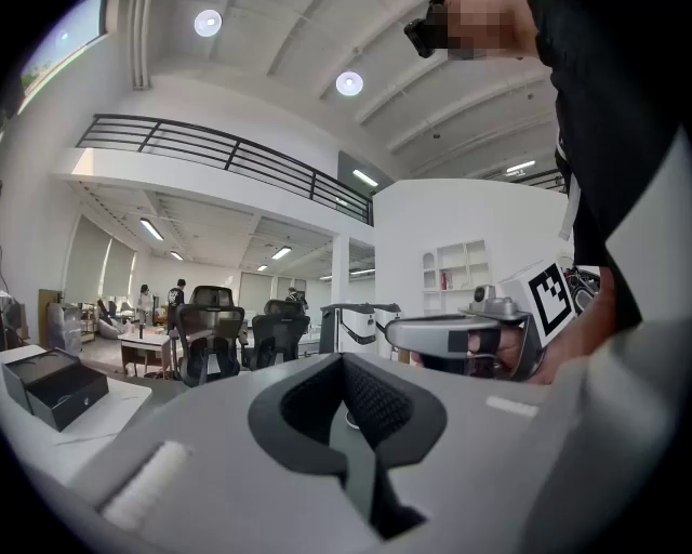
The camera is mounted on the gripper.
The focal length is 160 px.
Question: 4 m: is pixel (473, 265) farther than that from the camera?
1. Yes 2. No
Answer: 2

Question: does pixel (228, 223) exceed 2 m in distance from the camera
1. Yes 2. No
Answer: 1

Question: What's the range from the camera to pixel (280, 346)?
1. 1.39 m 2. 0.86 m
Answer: 1

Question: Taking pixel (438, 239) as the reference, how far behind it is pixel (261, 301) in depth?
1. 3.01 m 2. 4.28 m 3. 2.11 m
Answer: 2

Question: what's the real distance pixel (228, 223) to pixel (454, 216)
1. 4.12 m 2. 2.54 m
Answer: 1

